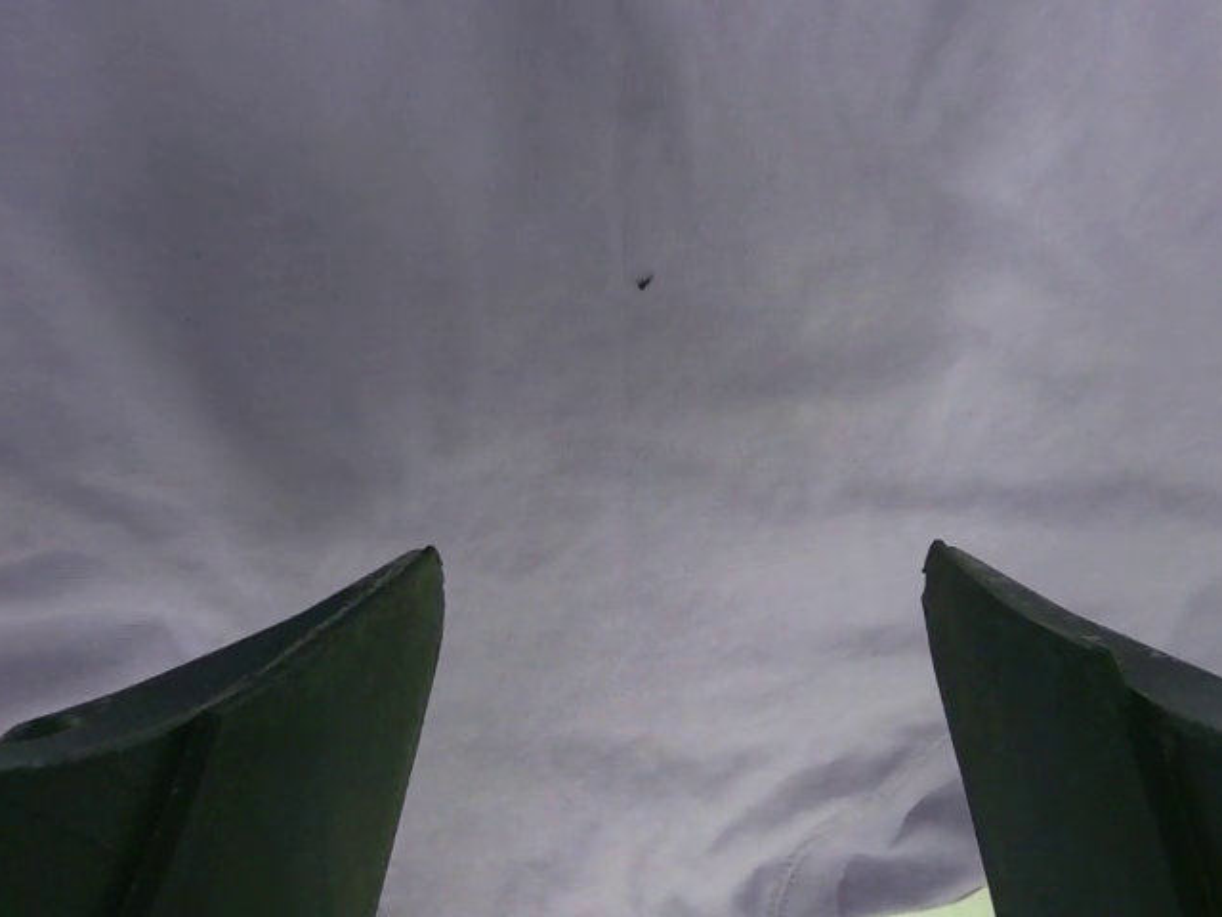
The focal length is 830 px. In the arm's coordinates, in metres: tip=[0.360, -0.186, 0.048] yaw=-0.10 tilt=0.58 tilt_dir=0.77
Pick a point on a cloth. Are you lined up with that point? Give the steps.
Cloth: pixel (1054, 316)
Going straight down, the gripper lands at: (618, 477)
Offset right in the image ≈ 0.116 m
Offset up in the image ≈ 0.024 m
Image right, in the arm's axes = (cos(yaw), sin(yaw)) = (cos(-0.10), sin(-0.10)) = (0.995, -0.100)
Image up, in the arm's axes = (-sin(yaw), cos(yaw)) = (0.100, 0.995)
Move = offset right * image right + offset up * image up = 0.116 * (0.995, -0.100) + 0.024 * (0.100, 0.995) = (0.118, 0.012) m
Target = tip + move = (0.360, -0.186) + (0.118, 0.012) = (0.478, -0.174) m
Distance to move = sqrt(0.118^2 + 0.012^2) = 0.119 m
Lined up (within 0.02 m)? 0.119 >= 0.02, so no
